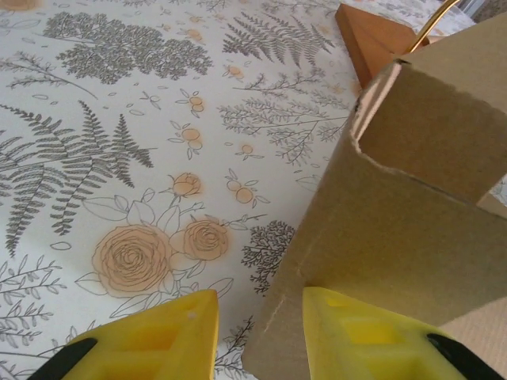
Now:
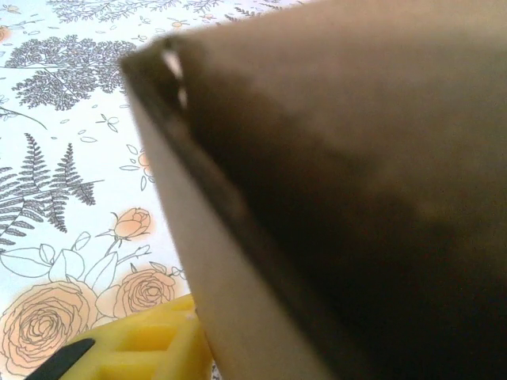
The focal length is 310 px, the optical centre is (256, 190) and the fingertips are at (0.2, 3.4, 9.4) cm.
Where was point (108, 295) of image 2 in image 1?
[177, 237]
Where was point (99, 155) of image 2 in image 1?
[148, 127]
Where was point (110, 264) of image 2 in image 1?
[174, 214]
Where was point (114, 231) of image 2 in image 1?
[173, 189]
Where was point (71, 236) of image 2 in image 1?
[139, 191]
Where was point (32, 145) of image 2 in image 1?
[87, 112]
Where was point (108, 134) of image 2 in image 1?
[153, 110]
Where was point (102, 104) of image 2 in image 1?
[142, 83]
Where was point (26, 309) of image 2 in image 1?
[115, 244]
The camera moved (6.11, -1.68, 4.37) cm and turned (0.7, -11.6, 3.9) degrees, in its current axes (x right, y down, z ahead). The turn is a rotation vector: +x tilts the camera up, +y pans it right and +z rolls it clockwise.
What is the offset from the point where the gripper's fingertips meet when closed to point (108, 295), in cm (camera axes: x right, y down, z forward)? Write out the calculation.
In image 1: (177, 237)
Lens distortion: small
Without the rotation = (177, 237) rotated by (-0.7, 11.6, -3.9) degrees = (245, 242)
Disparity in x = 245 − 108 = 137 px
Pixels from centre = 245 − 256 = -11 px
Depth = (focal length × move right − pixels from centre × move ahead) ÷ disparity = (310 × 6.11 − (-11) × 4.37) ÷ 137 = (1894.1 − (-48.07)) ÷ 137 = 1942.17 ÷ 137 = 14.2 cm
Right of the camera ≈ -6.9 cm
Down from the camera ≈ 4.9 cm
Offset = (right, down, depth) − fingertips = (-6.9, 4.9, 14.2) − (0.2, 3.4, 9.4) = (-7.1, 1.5, 4.8) cm
Between the fingers? no
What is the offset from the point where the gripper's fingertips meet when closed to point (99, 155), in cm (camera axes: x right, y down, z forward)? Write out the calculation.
In image 1: (148, 127)
Lens distortion: small
Without the rotation = (148, 127) rotated by (-0.7, 11.6, -3.9) degrees = (211, 139)
Disparity in x = 211 − 99 = 112 px
Pixels from centre = 211 − 256 = -45 px
Depth = (focal length × move right − pixels from centre × move ahead) ÷ disparity = (310 × 6.11 − (-45) × 4.37) ÷ 112 = (1894.1 − (-196.65)) ÷ 112 = 2090.75 ÷ 112 = 18.7 cm
Right of the camera = (x − centre x) × depth ÷ focal length = (99 − 256) × 18.7 ÷ 310 = -9.5 cm
Down from the camera = (y − centre y) × depth ÷ focal length = (155 − 190) × 18.7 ÷ 310 = -2.1 cm
Offset = (right, down, depth) − fingertips = (-9.5, -2.1, 18.7) − (0.2, 3.4, 9.4) = (-9.7, -5.5, 9.3) cm
Between the fingers? no
